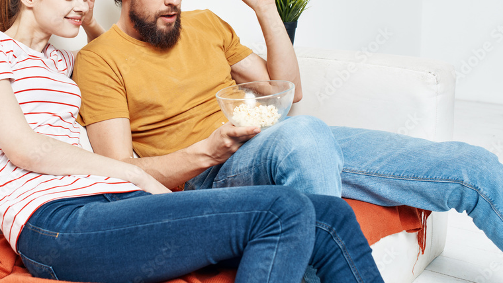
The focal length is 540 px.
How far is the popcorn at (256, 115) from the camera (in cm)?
136.8
